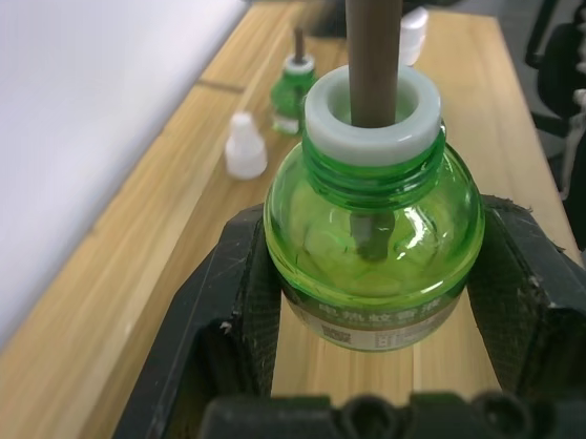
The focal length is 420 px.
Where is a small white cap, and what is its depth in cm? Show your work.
Location: (244, 145)
Endpoints: (246, 111), (246, 180)
Span in the image = 180 − 111 = 69 px
Actual span ≈ 4.4 cm
Distance from the camera = focal length × actual span ÷ span in the image = 420 × 4.4 ÷ 69 = 26.8 cm
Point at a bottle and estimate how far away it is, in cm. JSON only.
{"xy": [373, 234], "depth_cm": 7.0}
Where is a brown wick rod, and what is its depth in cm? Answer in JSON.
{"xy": [373, 29], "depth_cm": 5.9}
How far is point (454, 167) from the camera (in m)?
0.08
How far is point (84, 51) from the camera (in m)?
0.24
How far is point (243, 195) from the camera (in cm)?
25.9
